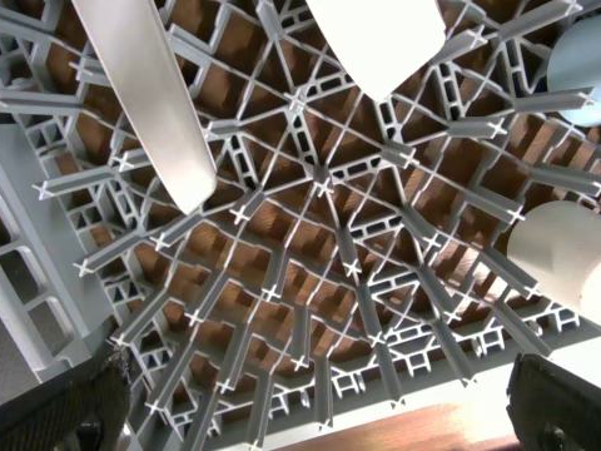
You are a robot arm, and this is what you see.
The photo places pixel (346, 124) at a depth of 30 cm.
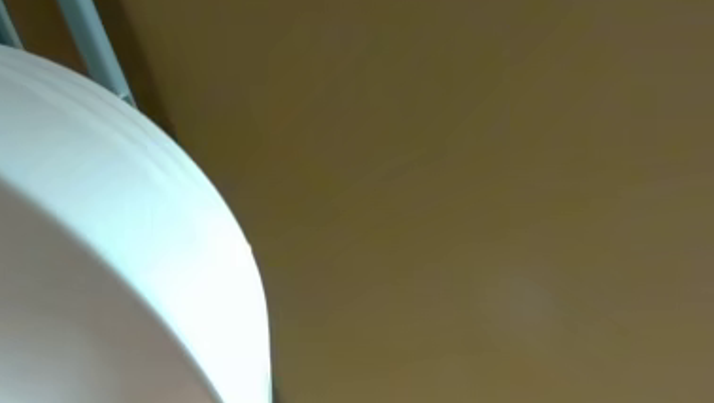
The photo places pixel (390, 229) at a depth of 55 cm.
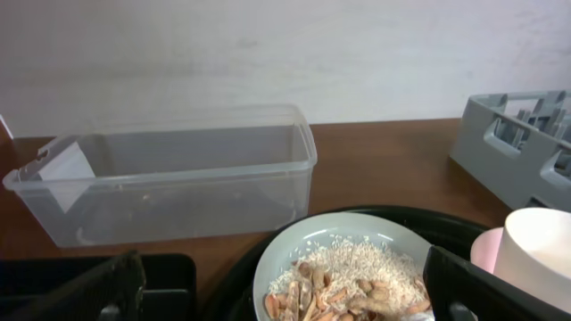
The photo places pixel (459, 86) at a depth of 61 cm.
